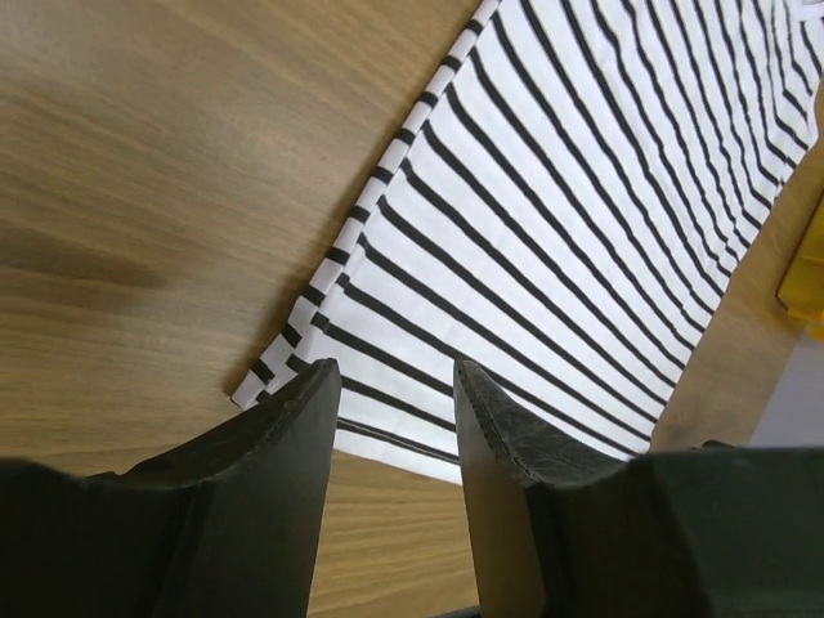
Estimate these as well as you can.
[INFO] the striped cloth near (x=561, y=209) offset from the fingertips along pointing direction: 148 millimeters
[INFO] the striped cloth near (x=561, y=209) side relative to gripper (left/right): right
